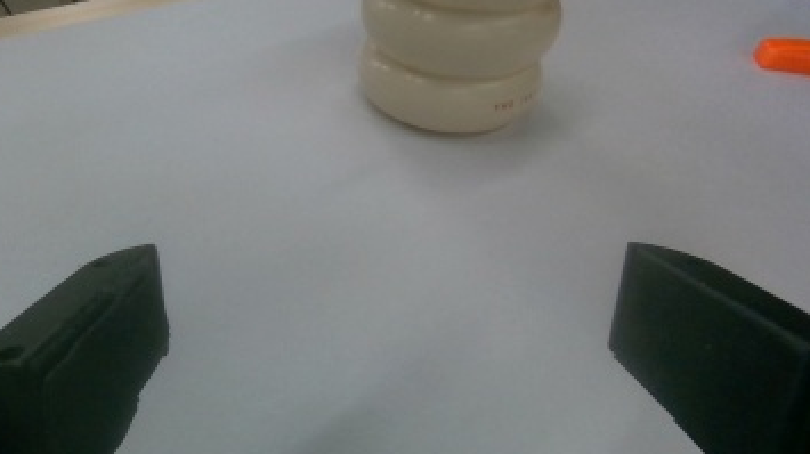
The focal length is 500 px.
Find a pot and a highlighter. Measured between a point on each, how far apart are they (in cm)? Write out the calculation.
Pot: pixel (462, 51), depth ≈ 22.8 cm
Highlighter: pixel (790, 55), depth ≈ 33.2 cm
Offset across the image ≈ 25.0 cm
Depth offset = 33.2 - 22.8 = 10.4 cm
Straight-line distance = √(offset across the image² + depth offset²) = √(25.0² + 10.4²) = 27.1 cm
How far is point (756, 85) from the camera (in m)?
0.319
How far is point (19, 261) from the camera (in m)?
0.194
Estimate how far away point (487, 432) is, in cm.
15.3
